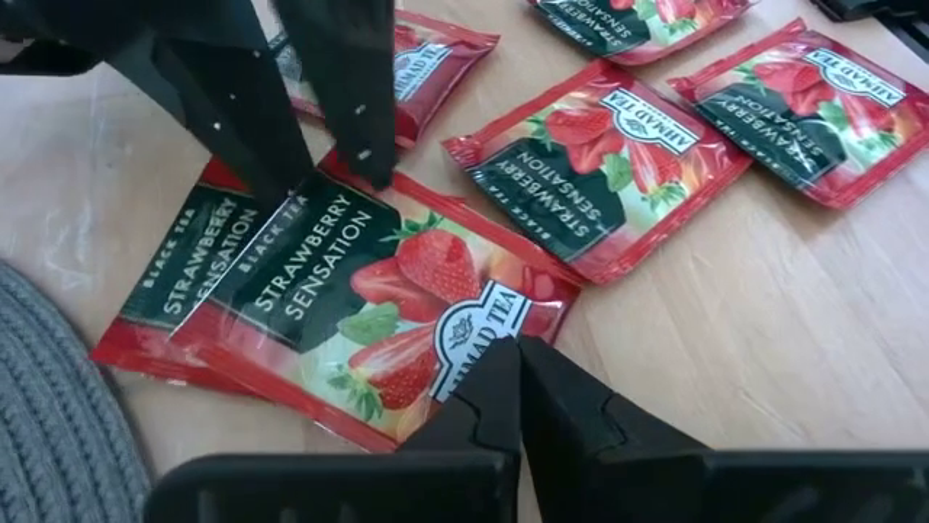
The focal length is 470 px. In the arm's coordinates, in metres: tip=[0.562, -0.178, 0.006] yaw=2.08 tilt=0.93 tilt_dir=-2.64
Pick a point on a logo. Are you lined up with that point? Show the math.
Logo: pixel (486, 323)
Where the gripper would land if lowered straight down: (509, 363)
Gap right in the image: about -0.006 m
Gap up in the image: about 0.007 m
Image right, in the arm's axes = (cos(yaw), sin(yaw)) = (cos(2.08), sin(2.08)) = (-0.487, 0.873)
Image up, in the arm's axes = (-sin(yaw), cos(yaw)) = (-0.873, -0.487)
Move = gap right * image right + gap up * image up = -0.006 * (-0.487, 0.873) + 0.007 * (-0.873, -0.487) = (-0.003, -0.009) m
New position = tip + move = (0.562, -0.178) + (-0.003, -0.009) = (0.559, -0.187) m
Distance to move = sqrt((-0.003)^2 + (-0.009)^2) = 0.009 m
Lined up (within 0.02 m)? 0.009 < 0.02, so yes
